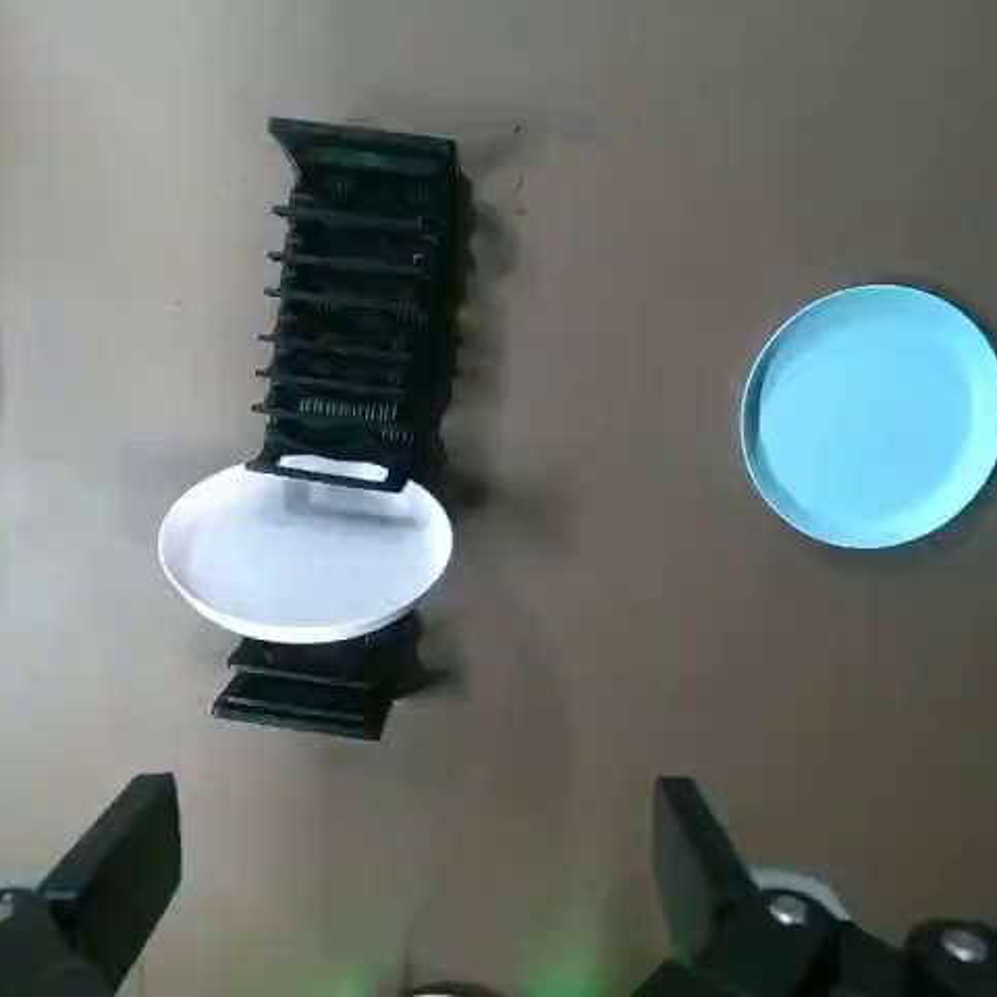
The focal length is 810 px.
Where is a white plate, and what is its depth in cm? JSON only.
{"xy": [281, 559], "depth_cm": 52.4}
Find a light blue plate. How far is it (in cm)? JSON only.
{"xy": [875, 395], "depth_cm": 57.5}
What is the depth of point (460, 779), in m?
0.633
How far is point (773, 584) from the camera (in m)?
0.599
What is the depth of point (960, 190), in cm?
55.5
